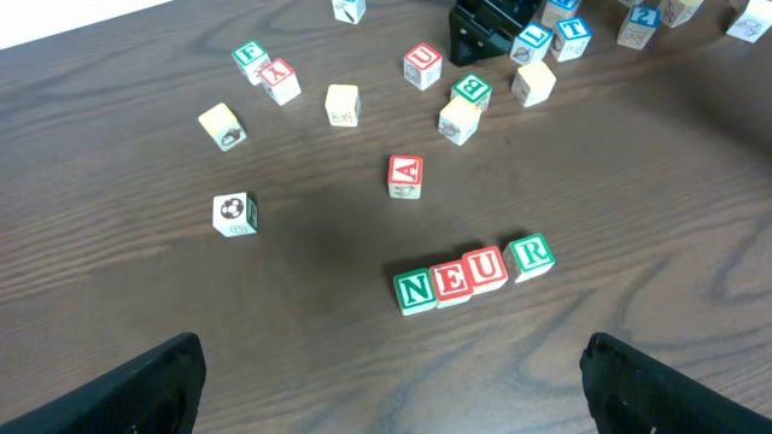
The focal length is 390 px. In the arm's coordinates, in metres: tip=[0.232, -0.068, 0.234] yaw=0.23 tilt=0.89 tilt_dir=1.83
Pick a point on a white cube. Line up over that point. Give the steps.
White cube: at (278, 74)
Going straight down, the gripper lands at: (397, 384)
Offset right in the picture ≈ -0.125 m
Offset up in the picture ≈ 0.297 m
Picture right, in the arm's axes = (cos(yaw), sin(yaw)) = (cos(0.23), sin(0.23)) = (0.974, 0.228)
Picture up, in the arm's axes = (-sin(yaw), cos(yaw)) = (-0.228, 0.974)
Move = offset right × picture right + offset up × picture up = -0.125 × (0.974, 0.228) + 0.297 × (-0.228, 0.974) = (-0.189, 0.261) m
Goal = tip + move = (0.232, -0.068) + (-0.189, 0.261) = (0.043, 0.193) m
Distance to move = √((-0.189)² + 0.261²) = 0.322 m
Lined up before moving (within 0.02 m)? 0.322 ≥ 0.02, so no
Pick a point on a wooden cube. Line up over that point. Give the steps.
Wooden cube: at (218, 121)
Going straight down, the gripper lands at: (397, 384)
Offset right in the picture ≈ -0.177 m
Offset up in the picture ≈ 0.239 m
Picture right, in the arm's axes = (cos(yaw), sin(yaw)) = (cos(0.23), sin(0.23)) = (0.974, 0.228)
Picture up, in the arm's axes = (-sin(yaw), cos(yaw)) = (-0.228, 0.974)
Move = offset right × picture right + offset up × picture up = -0.177 × (0.974, 0.228) + 0.239 × (-0.228, 0.974) = (-0.227, 0.192) m
Goal = tip + move = (0.232, -0.068) + (-0.227, 0.192) = (0.005, 0.124) m
Distance to move = √((-0.227)² + 0.192²) = 0.297 m
Lined up before moving (within 0.02 m)? 0.297 ≥ 0.02, so no
